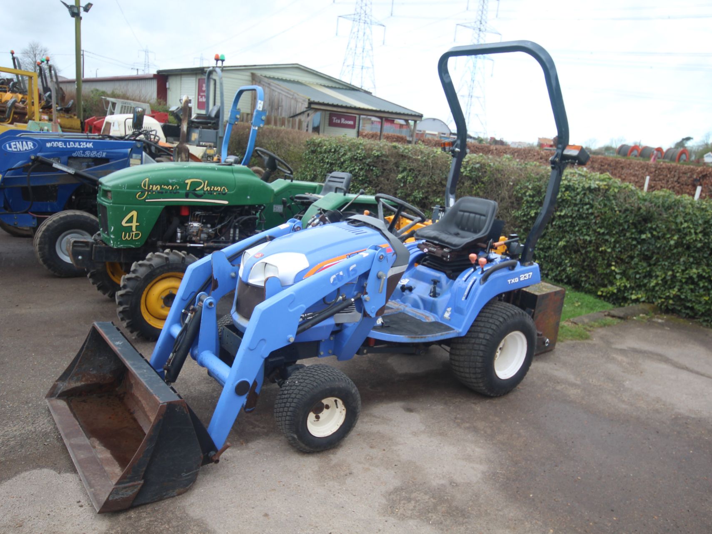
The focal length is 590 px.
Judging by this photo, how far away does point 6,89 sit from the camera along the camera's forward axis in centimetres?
1691

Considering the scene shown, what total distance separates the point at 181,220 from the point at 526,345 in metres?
3.43

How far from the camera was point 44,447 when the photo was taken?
3.28 meters

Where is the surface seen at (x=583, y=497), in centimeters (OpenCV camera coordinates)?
(126, 128, 326)

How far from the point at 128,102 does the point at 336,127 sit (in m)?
8.69

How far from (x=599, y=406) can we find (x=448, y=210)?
1915 millimetres

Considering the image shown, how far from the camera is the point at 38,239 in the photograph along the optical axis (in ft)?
21.3

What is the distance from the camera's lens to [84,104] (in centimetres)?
2775

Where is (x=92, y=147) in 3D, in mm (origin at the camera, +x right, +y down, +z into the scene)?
(-3236, -1472, 7169)

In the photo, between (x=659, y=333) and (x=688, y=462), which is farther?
(x=659, y=333)

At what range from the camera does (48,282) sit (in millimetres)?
6574

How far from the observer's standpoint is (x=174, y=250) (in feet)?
17.7

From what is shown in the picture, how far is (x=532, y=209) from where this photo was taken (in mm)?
7788

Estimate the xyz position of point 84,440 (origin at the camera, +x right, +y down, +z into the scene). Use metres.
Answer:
(-1.46, 0.93, 3.13)

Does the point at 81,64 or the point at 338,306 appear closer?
the point at 338,306

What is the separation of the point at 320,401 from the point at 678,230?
16.9 feet

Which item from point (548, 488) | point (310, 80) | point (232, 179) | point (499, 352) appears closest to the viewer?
point (548, 488)

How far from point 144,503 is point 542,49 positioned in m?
3.61

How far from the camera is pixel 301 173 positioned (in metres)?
12.1

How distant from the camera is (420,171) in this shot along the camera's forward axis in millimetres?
9185

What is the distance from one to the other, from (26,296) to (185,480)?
409 centimetres

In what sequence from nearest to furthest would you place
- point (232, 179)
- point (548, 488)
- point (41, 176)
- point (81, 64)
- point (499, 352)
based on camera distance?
1. point (548, 488)
2. point (499, 352)
3. point (232, 179)
4. point (41, 176)
5. point (81, 64)

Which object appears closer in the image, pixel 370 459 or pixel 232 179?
pixel 370 459
